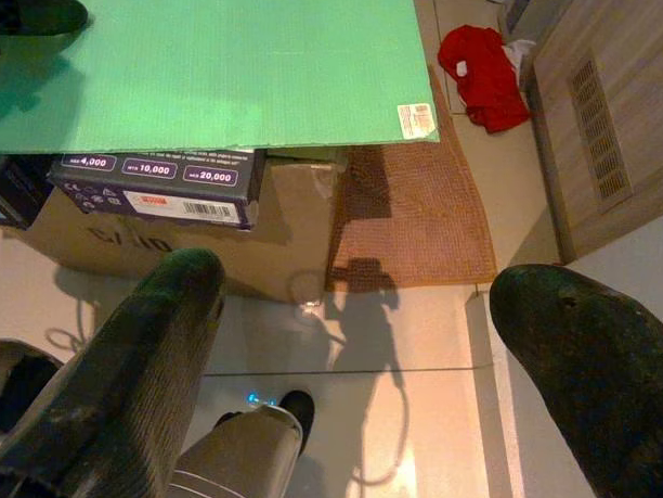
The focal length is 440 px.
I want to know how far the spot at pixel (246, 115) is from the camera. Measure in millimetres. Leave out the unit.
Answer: 292
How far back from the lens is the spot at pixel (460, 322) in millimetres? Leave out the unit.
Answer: 777
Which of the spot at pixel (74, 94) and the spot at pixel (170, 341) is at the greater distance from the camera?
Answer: spot at pixel (74, 94)
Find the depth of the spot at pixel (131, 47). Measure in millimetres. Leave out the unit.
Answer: 308
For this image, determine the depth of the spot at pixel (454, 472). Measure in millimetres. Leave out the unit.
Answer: 690
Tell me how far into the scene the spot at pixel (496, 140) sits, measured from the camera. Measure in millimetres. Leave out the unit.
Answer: 906
